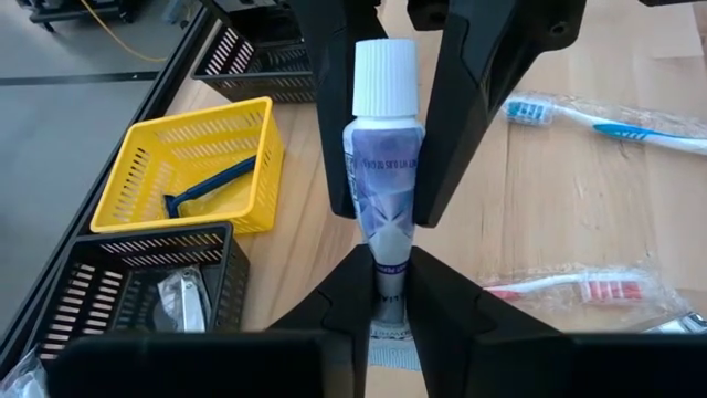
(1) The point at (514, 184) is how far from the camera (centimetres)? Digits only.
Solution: 27.0
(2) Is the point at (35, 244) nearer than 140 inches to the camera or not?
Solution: Yes
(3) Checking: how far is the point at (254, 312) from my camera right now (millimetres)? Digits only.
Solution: 279
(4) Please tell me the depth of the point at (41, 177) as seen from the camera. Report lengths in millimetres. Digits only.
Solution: 1899
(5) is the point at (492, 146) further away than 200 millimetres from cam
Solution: Yes
